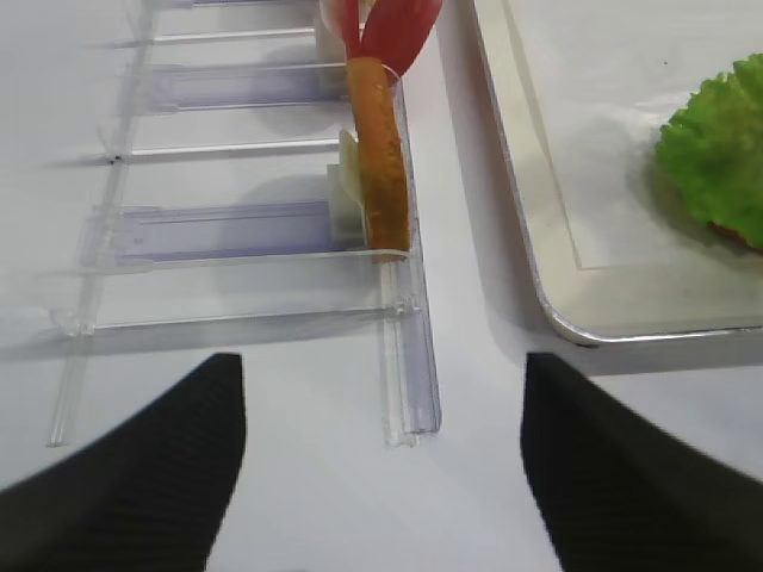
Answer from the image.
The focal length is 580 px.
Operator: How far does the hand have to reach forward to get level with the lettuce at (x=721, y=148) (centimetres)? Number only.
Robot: 16.3
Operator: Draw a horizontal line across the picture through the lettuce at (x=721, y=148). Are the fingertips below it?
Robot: yes
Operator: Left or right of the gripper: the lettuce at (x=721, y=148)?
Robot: right
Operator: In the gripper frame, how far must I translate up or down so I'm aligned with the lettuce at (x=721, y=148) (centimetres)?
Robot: up: 1.9
